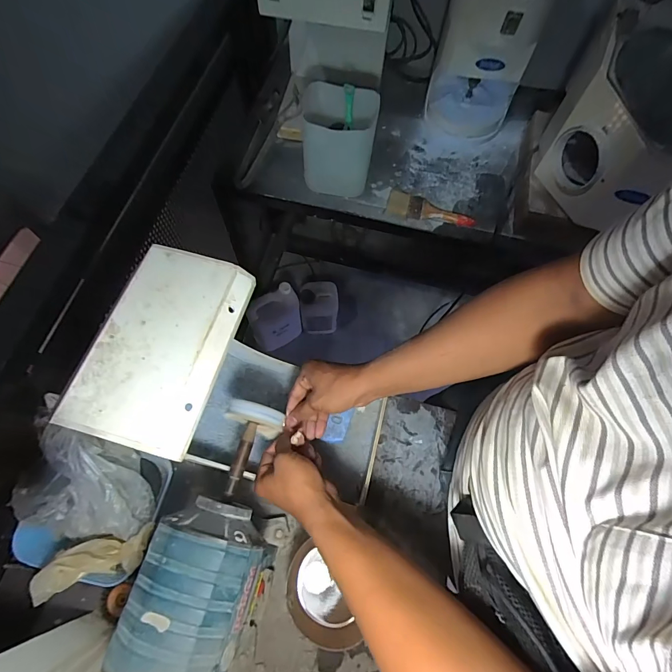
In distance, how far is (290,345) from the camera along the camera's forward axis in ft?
4.856

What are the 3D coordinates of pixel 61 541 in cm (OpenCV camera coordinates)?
(-40.2, 30.1, 54.6)

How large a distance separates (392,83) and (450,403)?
0.883m

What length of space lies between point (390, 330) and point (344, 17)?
3.406 ft

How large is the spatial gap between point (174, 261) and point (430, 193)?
69.0 cm

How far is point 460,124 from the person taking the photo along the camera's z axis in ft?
3.106

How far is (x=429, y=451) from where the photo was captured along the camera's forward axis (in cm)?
63.2

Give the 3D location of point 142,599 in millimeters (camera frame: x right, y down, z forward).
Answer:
(-201, 274, 388)

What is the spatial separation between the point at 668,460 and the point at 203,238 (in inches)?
44.09

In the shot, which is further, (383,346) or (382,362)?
(383,346)

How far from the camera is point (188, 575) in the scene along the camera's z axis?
39.3 cm

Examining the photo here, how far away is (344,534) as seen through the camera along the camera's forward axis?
15.21 inches

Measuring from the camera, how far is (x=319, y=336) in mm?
1491

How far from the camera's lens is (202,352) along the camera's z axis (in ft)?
1.116

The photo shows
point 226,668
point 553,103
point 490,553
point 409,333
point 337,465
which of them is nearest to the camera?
point 490,553

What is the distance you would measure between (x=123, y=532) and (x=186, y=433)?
32.4 centimetres

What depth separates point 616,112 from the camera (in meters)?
0.605

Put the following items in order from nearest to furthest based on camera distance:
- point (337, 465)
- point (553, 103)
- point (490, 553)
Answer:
point (490, 553) < point (337, 465) < point (553, 103)

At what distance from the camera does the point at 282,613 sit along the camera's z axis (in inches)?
21.07

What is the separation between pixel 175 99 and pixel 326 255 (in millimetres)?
753

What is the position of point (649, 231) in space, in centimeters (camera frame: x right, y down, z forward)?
(24.2, -8.0, 28.9)

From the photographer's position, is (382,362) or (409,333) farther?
(409,333)

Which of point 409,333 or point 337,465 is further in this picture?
point 409,333
